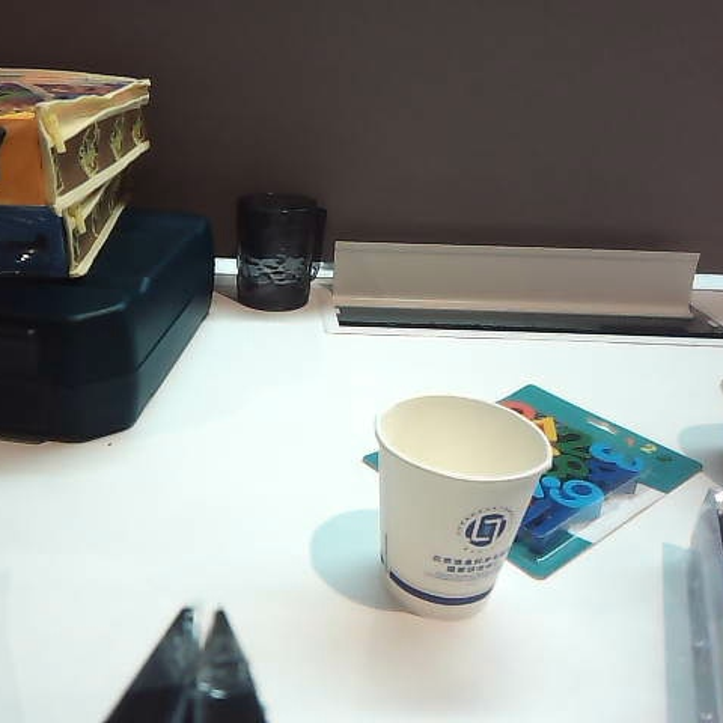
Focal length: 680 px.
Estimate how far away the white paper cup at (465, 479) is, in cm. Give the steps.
Actual span ≈ 10.0 cm
Endpoints: (461, 397), (472, 614)
Span in the image = √((472 − 461)² + (614 − 397)²) = 217 px
Depth = focal length × actual span ÷ span in the image = 680 × 10.0 ÷ 217 = 31.3 cm
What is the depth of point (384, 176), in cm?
69.0
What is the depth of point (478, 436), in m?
0.333
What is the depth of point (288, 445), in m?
0.448
